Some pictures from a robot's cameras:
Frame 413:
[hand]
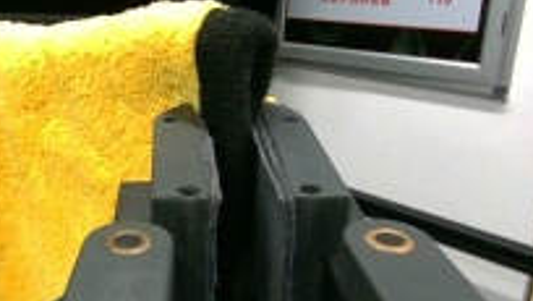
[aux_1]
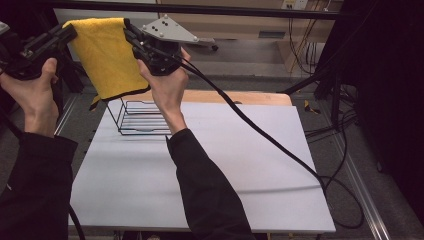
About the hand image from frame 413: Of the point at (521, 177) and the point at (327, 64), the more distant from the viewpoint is the point at (327, 64).
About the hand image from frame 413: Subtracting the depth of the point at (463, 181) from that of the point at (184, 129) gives -1.26 m.
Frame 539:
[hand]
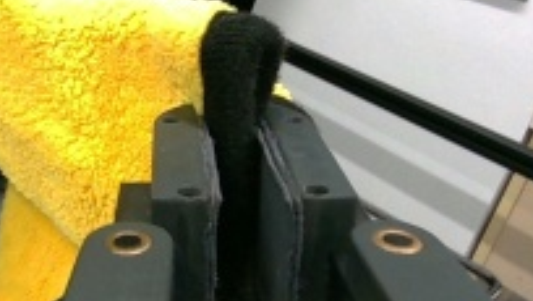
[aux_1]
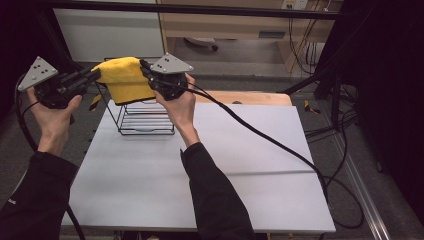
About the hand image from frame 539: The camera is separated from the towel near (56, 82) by 0.12 m.
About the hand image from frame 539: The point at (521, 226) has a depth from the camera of 1.32 m.
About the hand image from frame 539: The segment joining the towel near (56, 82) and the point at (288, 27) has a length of 1.47 m.
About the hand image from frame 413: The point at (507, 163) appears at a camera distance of 1.30 m.
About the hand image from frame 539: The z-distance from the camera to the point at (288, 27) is 1.55 m.
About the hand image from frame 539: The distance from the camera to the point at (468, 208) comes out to 1.35 m.
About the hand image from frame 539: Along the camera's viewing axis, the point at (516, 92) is 1.24 m out.
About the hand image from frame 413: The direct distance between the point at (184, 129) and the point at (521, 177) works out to 1.30 m.
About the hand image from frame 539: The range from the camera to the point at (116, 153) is 0.11 m.
